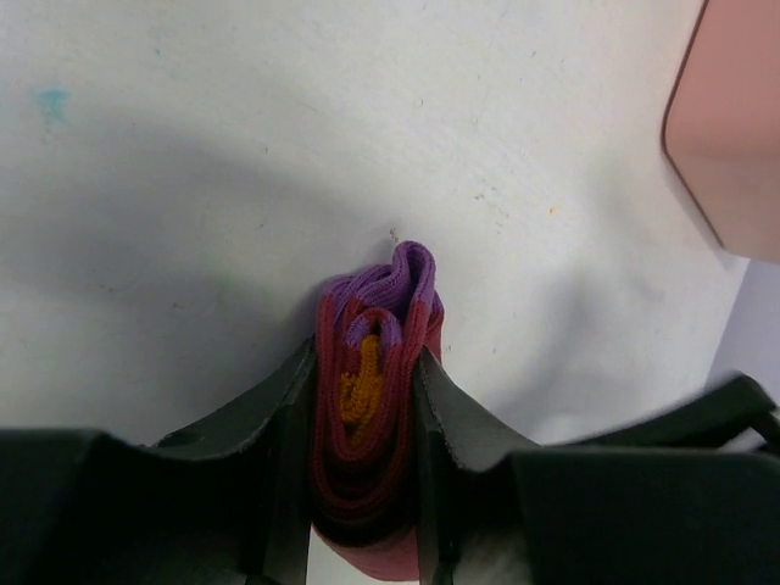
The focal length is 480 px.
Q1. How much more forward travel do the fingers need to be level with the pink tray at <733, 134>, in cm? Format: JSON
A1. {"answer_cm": 16.7}

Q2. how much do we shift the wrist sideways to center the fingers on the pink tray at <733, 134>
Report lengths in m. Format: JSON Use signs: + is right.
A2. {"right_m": 0.203}

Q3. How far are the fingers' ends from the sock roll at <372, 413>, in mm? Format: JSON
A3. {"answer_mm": 25}

